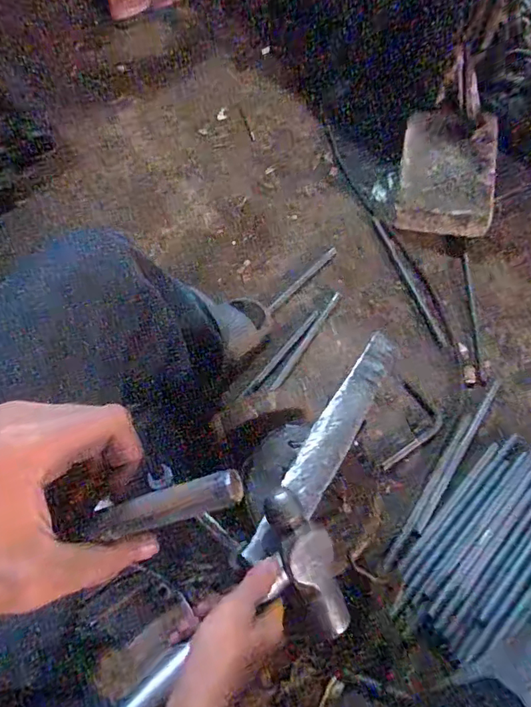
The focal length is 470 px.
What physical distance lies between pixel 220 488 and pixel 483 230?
3.279 feet

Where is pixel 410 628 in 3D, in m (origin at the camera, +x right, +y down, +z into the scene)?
(0.224, 0.425, 0.719)

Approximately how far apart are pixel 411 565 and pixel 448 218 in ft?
2.313

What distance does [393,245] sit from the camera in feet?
3.504

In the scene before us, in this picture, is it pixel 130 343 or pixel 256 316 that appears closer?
pixel 130 343

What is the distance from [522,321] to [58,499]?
1070mm

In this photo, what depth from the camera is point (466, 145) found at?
1029 millimetres

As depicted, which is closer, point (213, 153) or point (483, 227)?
point (483, 227)

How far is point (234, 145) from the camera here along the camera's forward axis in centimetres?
118.4

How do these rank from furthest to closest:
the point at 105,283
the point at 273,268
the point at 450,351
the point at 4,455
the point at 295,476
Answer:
1. the point at 273,268
2. the point at 450,351
3. the point at 105,283
4. the point at 295,476
5. the point at 4,455

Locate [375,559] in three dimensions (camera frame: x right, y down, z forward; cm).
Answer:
(18.6, 34.7, 78.7)

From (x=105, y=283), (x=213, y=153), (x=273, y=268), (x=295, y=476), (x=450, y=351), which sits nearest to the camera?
(x=295, y=476)

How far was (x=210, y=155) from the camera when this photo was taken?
46.64 inches

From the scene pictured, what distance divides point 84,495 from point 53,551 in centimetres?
2.6

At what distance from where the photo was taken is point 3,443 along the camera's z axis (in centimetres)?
19.9

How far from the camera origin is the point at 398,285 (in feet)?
3.377

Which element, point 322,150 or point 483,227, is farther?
point 322,150

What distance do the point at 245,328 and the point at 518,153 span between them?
0.776 metres

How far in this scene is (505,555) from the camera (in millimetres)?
765

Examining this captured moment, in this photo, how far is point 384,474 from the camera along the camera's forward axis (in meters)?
0.835

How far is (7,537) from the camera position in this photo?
195 mm

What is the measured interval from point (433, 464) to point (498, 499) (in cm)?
12.0

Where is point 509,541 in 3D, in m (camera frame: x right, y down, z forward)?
(0.405, 0.314, 0.776)
